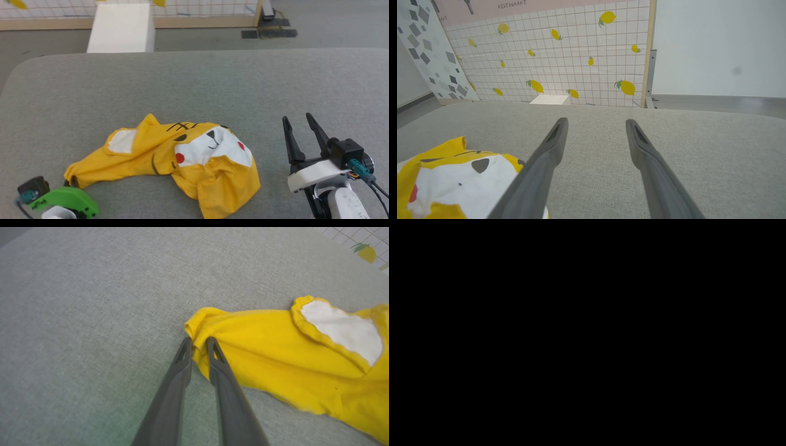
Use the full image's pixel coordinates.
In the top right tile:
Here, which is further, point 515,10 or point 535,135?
point 515,10

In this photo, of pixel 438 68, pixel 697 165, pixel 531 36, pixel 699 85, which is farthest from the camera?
pixel 438 68

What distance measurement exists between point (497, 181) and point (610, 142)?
0.18 meters

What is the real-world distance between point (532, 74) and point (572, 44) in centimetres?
34.0

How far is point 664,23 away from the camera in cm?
81.8

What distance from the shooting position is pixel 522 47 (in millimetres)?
875

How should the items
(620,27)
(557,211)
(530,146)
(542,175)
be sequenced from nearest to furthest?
1. (542,175)
2. (557,211)
3. (530,146)
4. (620,27)

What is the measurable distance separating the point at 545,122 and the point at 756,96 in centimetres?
128.1

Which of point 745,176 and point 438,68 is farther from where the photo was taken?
point 438,68

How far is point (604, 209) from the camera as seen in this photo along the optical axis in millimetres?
177

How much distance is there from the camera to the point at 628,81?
2.767 ft

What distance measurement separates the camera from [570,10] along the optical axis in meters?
0.72

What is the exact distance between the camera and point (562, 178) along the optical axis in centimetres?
21.6

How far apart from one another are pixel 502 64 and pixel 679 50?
3.640 ft

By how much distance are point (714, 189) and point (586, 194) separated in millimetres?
163

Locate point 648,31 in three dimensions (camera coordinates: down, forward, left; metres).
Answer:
(-0.370, 0.696, -0.271)

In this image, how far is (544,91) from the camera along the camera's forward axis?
1011 millimetres

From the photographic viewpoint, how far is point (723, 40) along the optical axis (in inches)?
31.30

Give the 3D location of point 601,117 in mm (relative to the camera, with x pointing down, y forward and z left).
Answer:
(20, 349, -22)

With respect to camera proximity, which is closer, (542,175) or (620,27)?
(542,175)

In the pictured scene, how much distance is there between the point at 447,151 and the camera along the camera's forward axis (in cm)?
24.2

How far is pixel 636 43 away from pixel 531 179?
2.620 feet

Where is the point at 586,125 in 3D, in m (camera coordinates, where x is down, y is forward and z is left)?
(0.034, 0.322, 0.011)
